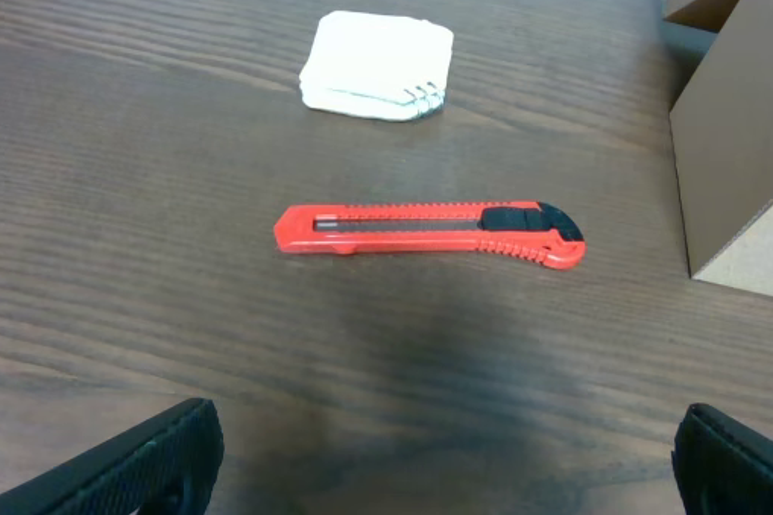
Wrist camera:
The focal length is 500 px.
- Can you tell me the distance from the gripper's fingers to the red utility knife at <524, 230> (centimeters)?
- 15.7cm.
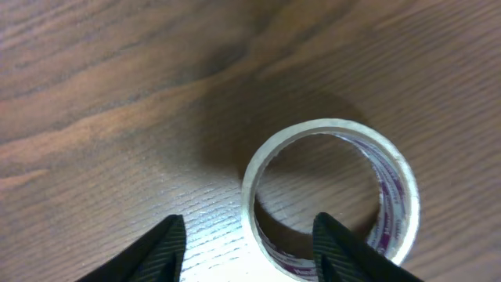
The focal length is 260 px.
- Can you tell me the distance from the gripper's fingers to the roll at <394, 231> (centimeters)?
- 8.7cm.
